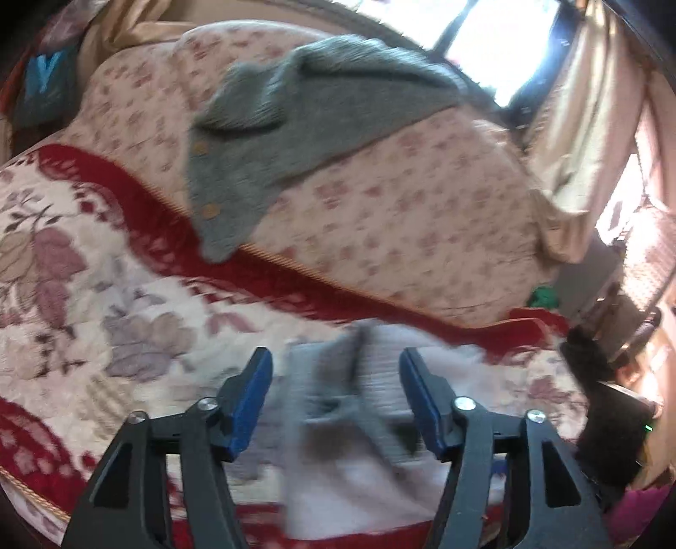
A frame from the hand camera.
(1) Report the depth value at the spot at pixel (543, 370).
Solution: The camera depth at the spot at pixel (543, 370) is 53.2 cm.
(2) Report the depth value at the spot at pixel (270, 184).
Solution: The camera depth at the spot at pixel (270, 184) is 40.4 cm.
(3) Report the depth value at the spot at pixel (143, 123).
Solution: The camera depth at the spot at pixel (143, 123) is 32.8 cm.
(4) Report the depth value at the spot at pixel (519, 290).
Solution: The camera depth at the spot at pixel (519, 290) is 72.9 cm.
